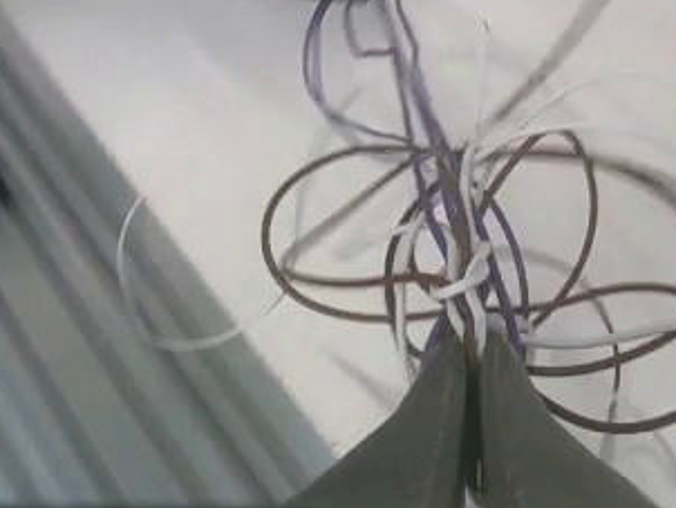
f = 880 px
what depth is the point at (x=513, y=455) at
Answer in centimeters. Just the number.
9.6

Which one's nearer, the point at (x=278, y=392) or the point at (x=14, y=61)?
point at (x=278, y=392)

How far away does the point at (x=363, y=365) sit from the point where this was shot (centimeters)? Just the number.
35.7

Estimate the real-world distance between the point at (x=363, y=365) and the point at (x=14, y=388). Answer in centimeters. Just the number.
16.4

What depth does the camera see the point at (x=14, y=388) at (centimeters)? Just the number.
41.7

how far away is the point at (x=137, y=48) from the camera in this shot
Answer in centimeters. Just the number.
45.7

